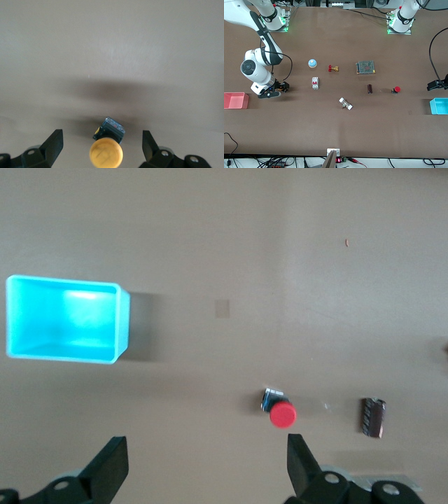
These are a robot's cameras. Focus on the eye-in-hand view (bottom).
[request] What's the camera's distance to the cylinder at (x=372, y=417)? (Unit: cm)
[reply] 46.2
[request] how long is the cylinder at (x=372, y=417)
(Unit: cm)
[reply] 6.8
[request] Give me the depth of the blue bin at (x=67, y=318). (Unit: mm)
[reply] 438
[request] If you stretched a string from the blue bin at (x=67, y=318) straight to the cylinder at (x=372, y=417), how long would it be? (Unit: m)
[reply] 0.538
